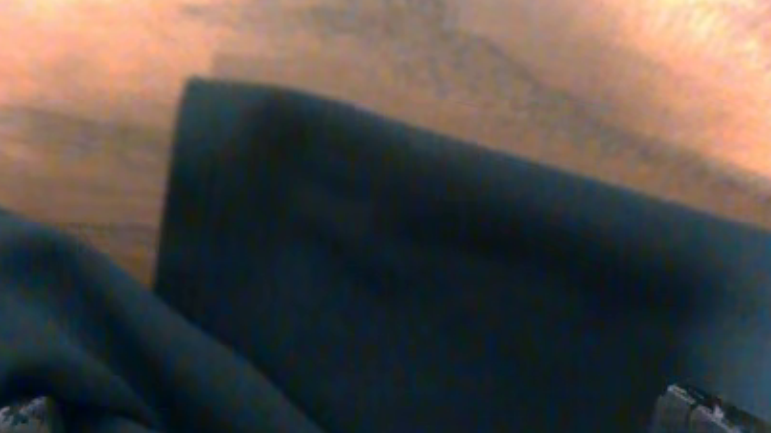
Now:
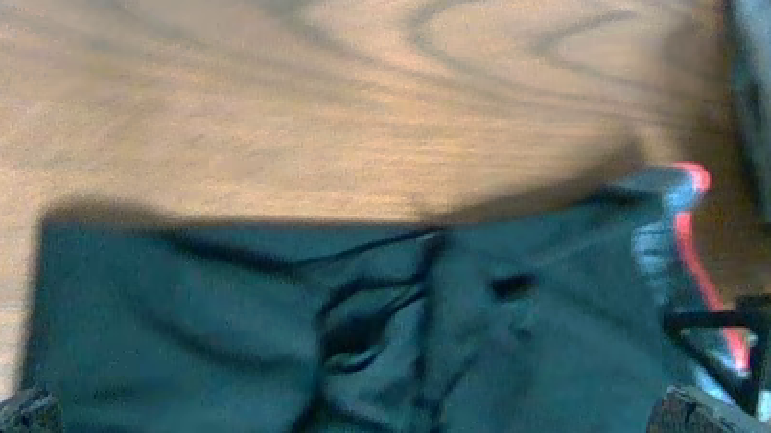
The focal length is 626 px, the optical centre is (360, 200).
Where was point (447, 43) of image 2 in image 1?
out of view
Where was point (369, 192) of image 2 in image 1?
out of view
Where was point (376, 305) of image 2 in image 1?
out of view
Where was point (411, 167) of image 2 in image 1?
out of view
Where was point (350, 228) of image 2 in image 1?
out of view
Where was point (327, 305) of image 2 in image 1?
out of view
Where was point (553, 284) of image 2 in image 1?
out of view
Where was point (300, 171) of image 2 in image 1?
out of view
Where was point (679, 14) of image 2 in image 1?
out of view
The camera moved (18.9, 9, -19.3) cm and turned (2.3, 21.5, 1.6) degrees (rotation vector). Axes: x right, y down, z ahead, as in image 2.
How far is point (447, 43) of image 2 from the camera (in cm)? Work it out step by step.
Match in image 1: out of view, so can't triangulate
Estimated depth ≈ 43.5 cm
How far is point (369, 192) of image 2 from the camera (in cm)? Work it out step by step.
Match in image 1: out of view, so can't triangulate
Estimated depth ≈ 39.4 cm
